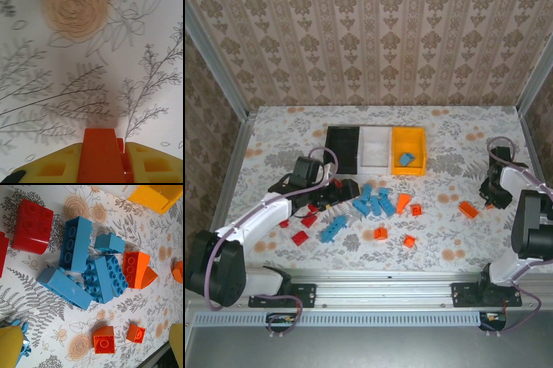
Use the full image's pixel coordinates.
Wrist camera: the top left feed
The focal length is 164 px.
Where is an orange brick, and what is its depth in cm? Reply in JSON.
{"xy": [99, 158], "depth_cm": 7.5}
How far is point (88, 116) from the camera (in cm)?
11.3
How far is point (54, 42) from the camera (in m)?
0.103
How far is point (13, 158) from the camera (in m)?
0.115
